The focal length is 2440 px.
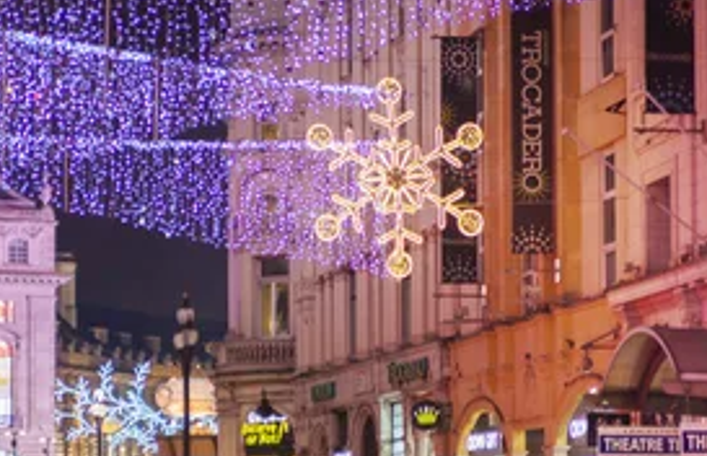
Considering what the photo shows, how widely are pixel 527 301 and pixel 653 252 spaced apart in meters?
7.52

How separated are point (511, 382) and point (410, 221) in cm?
816

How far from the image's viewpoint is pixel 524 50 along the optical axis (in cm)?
4310

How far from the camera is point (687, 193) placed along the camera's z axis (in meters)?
36.6

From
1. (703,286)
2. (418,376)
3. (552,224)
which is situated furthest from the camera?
(418,376)

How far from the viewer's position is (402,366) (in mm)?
55804

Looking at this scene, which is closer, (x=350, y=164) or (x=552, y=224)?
(x=552, y=224)

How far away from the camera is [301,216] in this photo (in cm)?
6065

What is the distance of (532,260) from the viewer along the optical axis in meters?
45.7

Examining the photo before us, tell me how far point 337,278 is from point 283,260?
953 cm

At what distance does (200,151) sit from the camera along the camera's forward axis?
55.0 m

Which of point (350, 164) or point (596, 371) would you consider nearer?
point (596, 371)

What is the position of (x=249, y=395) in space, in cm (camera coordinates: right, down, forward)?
(-310, 500, 7305)

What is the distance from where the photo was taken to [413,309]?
5607cm

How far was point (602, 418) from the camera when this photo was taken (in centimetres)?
3445

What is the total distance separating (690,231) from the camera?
3637 centimetres

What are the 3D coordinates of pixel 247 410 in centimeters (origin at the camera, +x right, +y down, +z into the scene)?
(-316, 544, 7267)

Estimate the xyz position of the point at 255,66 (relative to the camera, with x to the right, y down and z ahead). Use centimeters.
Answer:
(-262, -431, 6505)

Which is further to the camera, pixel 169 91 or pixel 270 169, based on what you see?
pixel 270 169

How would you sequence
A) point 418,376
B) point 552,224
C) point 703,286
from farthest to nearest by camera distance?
1. point 418,376
2. point 552,224
3. point 703,286

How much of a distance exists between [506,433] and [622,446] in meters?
22.5

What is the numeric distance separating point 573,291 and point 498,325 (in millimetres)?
4512

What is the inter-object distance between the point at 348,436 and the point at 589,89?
22.3 metres
